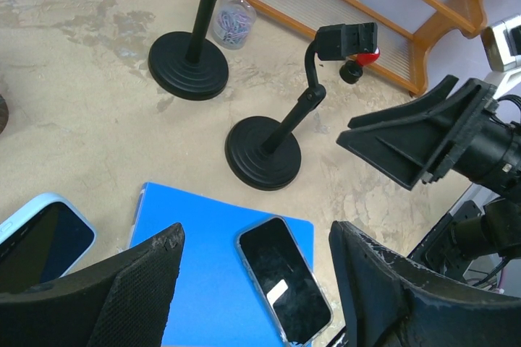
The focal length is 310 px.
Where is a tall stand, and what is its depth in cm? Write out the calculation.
Pixel: (186, 61)
Edge pixels: (148, 59), (216, 47)
Apparent size = sqrt((216 - 148)**2 + (59 - 47)**2) = 69 px
True size ~ 10.2 cm
Distance = focal length * true size / apparent size = 310 * 10.2 / 69 = 45.8 cm
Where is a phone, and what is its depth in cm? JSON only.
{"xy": [282, 277], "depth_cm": 37.6}
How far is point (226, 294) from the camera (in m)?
0.345
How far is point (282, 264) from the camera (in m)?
0.382
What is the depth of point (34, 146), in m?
0.326
